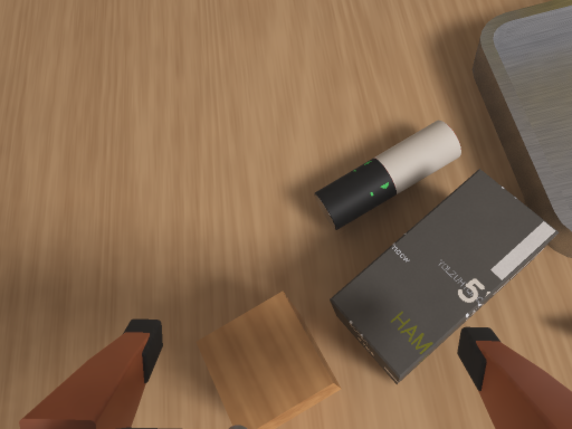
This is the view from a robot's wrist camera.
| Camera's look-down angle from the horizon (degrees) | 65 |
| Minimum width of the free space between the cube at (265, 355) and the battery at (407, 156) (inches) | 1.6 |
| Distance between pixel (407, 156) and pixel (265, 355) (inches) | 4.4 |
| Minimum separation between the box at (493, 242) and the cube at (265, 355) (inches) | 0.6 |
